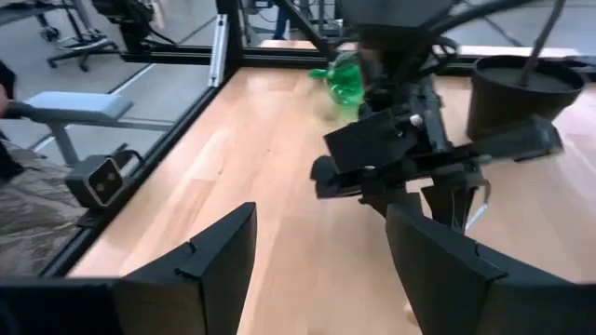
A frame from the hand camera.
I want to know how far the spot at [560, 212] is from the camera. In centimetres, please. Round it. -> It's roughly 32 centimetres from the lens.
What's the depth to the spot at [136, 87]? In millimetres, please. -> Its depth is about 2444 millimetres.
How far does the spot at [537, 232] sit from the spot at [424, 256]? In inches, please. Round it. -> My estimate is 12 inches.
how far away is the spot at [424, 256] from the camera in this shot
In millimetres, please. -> The spot at [424, 256] sits about 80 millimetres away.
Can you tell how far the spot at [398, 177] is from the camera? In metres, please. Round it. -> That's 0.24 metres.
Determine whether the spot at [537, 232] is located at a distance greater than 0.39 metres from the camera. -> Nope.
